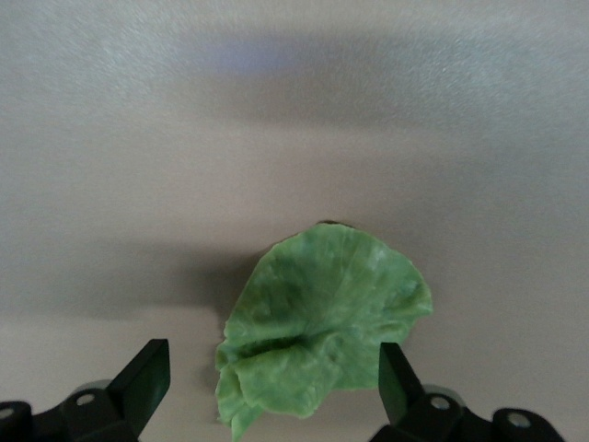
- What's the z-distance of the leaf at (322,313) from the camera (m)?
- The depth is 0.18 m.
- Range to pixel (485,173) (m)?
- That's 0.17 m.
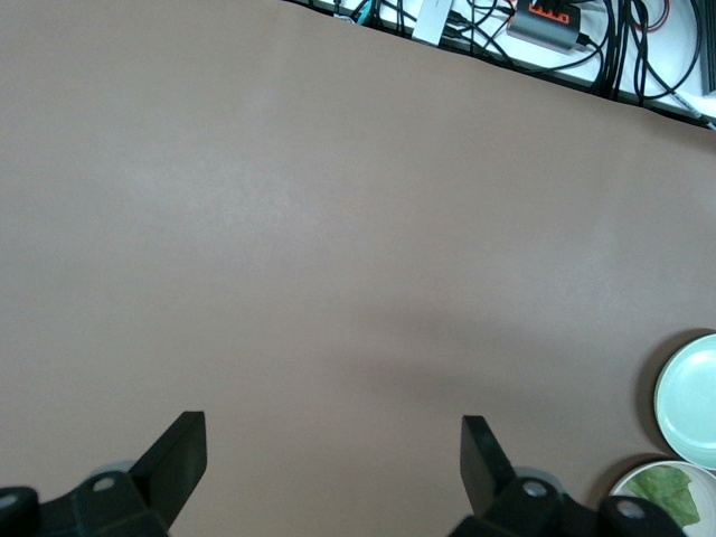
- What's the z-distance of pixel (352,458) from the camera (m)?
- The depth is 0.62 m.
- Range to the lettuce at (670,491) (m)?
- That's 0.62 m.
